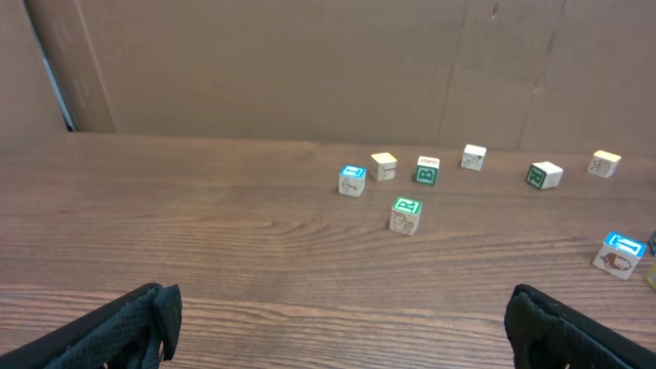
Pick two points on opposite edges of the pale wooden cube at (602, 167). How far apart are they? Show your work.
Physical size ≈ 3.7 cm
Opposite edges: (599, 176), (608, 153)
Apparent size = sqrt((608 - 599)^2 + (176 - 153)^2) = 25 px
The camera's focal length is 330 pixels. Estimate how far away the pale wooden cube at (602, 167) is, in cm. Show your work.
Depth = focal length * physical size / apparent size = 330 * 3.7 / 25 = 48.8 cm
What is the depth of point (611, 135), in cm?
59.0
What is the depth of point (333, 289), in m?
0.316
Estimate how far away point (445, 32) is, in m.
0.527
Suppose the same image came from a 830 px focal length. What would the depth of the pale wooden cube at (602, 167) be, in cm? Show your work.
Depth = focal length * physical size / apparent size = 830 * 3.7 / 25 = 122.8 cm
